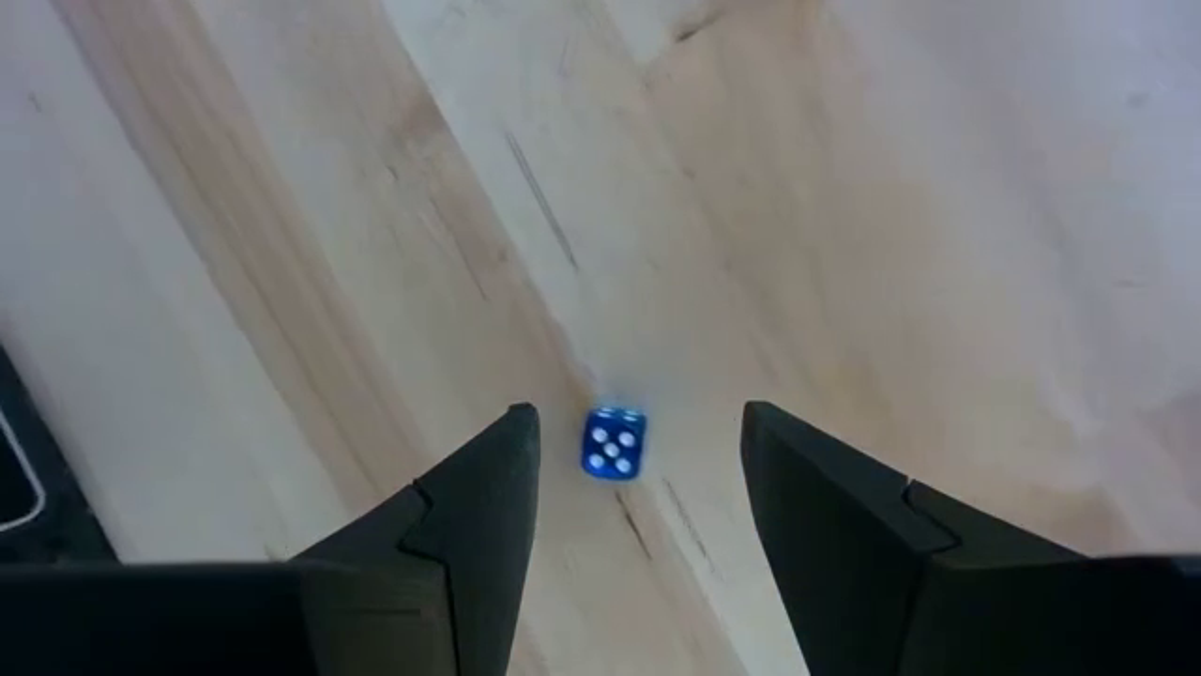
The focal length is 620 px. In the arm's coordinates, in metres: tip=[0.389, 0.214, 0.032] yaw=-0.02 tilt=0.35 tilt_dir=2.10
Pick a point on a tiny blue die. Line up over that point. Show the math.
Tiny blue die: at (614, 445)
Going straight down, the gripper lands at: (671, 404)
Error right in the image ≈ -0.011 m
Error up in the image ≈ -0.008 m
Image right, in the arm's axes = (cos(yaw), sin(yaw)) = (cos(-0.02), sin(-0.02)) = (1.000, -0.020)
Image up, in the arm's axes = (-sin(yaw), cos(yaw)) = (0.020, 1.000)
Move = error right · image right + error up · image up = -0.011 · (1.000, -0.020) + (-0.008) · (0.020, 1.000) = (-0.011, -0.008) m
Target = tip + move = (0.389, 0.214) + (-0.011, -0.008) = (0.378, 0.206) m
Length of the move = √((-0.011)² + (-0.008)²) = 0.014 m
Lined up already (within 0.02 m)? 0.014 < 0.02, so yes
